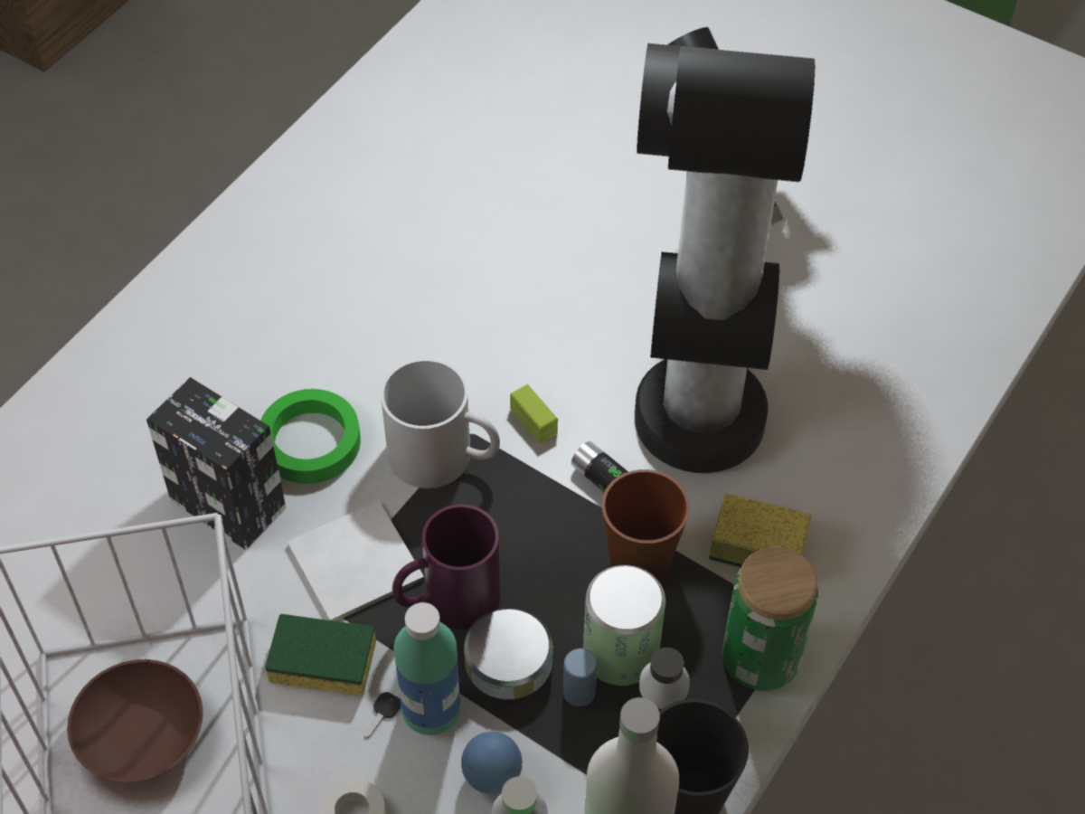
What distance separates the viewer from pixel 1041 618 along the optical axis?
259.1cm

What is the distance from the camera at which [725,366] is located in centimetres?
175.4

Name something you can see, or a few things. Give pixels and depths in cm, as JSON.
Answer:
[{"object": "mug", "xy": [429, 404], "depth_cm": 186.7}]

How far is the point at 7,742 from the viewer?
65.83 inches

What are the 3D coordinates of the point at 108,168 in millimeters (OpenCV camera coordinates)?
(-761, -418, 3106)

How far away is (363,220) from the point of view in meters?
2.062

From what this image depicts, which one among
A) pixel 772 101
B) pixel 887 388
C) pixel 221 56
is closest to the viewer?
pixel 772 101

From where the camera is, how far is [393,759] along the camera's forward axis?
1.664m

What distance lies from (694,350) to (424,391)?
304 millimetres

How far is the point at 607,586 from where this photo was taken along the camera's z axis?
1649 mm

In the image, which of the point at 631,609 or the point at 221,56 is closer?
the point at 631,609

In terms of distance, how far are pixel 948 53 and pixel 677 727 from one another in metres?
1.044

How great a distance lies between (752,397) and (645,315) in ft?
0.588

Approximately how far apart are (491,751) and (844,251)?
762 mm

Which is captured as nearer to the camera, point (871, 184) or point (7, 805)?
point (7, 805)

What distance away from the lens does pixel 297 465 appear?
1.830 meters

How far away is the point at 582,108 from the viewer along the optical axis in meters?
2.172

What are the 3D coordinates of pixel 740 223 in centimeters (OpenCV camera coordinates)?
(17.7, -16.4, 158.9)
